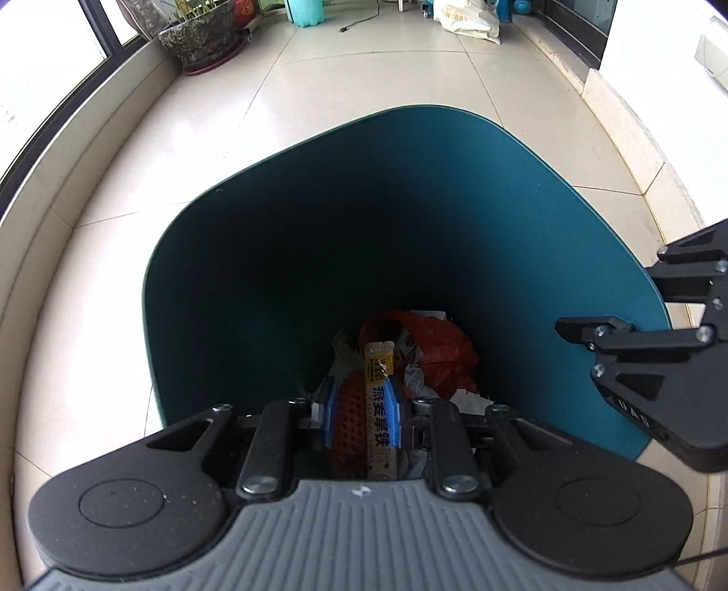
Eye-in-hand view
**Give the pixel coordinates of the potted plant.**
<199, 36>

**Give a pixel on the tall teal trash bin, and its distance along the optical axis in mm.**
<282, 237>, 223 mm

